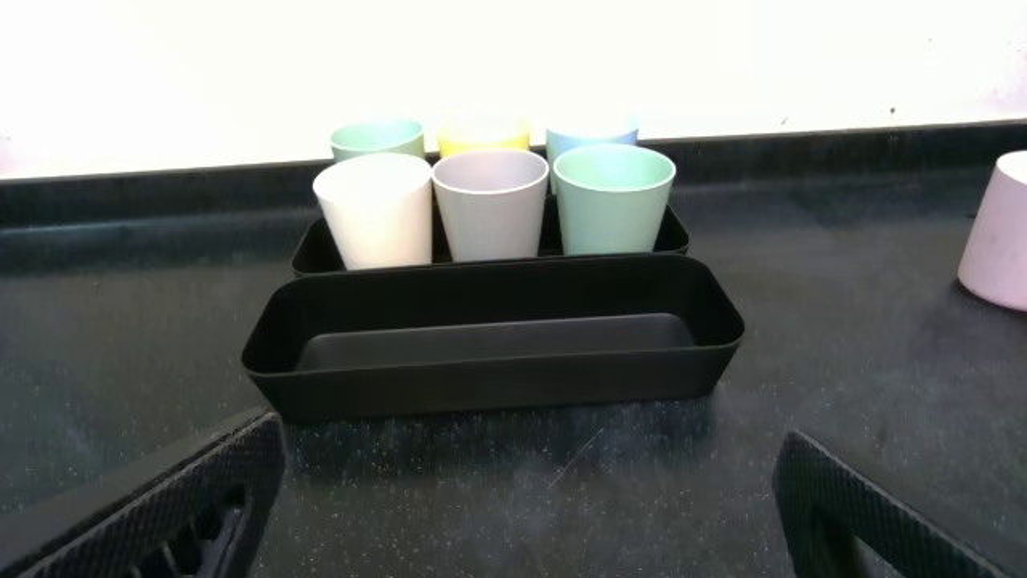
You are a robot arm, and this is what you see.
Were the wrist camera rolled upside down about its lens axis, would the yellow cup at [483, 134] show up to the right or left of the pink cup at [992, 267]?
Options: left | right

right

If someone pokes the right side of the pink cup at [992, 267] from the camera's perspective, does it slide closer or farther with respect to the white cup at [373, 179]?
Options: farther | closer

closer

